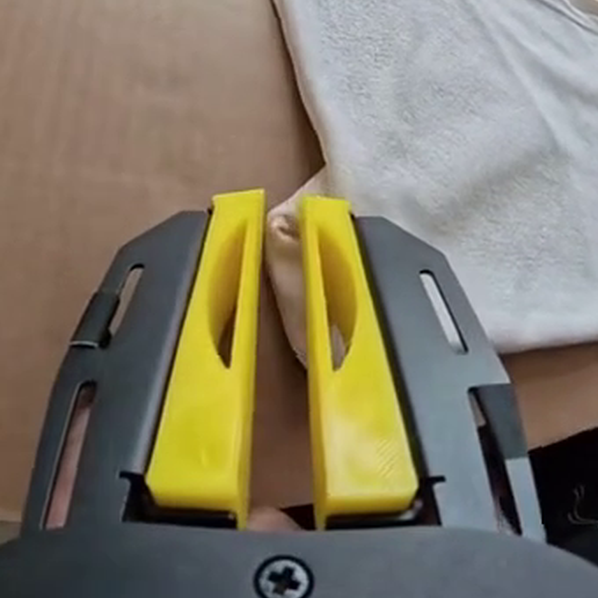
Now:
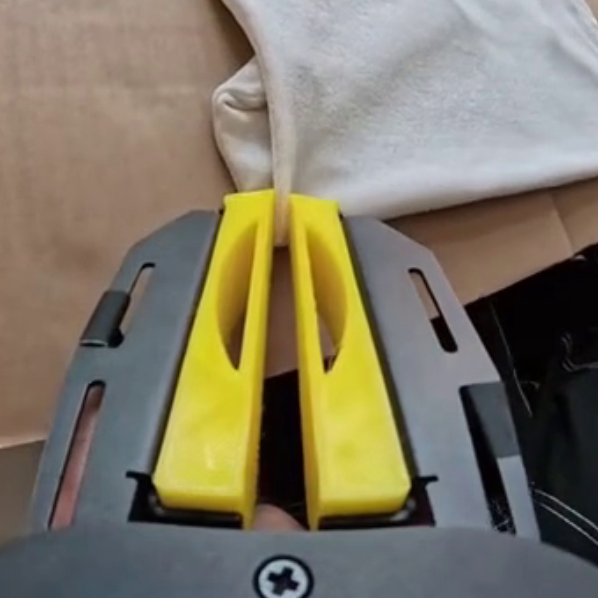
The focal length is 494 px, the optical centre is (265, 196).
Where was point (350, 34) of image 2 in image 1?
[431, 156]
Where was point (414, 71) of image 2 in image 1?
[488, 204]
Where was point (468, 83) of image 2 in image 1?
[543, 221]
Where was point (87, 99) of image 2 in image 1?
[140, 190]
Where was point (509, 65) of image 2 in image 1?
[590, 203]
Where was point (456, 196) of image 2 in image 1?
[499, 350]
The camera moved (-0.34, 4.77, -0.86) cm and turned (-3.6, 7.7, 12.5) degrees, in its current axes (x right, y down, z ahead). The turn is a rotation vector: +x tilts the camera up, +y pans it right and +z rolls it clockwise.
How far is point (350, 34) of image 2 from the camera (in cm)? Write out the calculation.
Match in image 1: (431, 156)
Lens distortion: too large to triangulate
Depth by eye ≈ 32.6 cm
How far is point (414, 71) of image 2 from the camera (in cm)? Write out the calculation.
Match in image 1: (488, 204)
Lens distortion: too large to triangulate
Depth by eye ≈ 34.6 cm
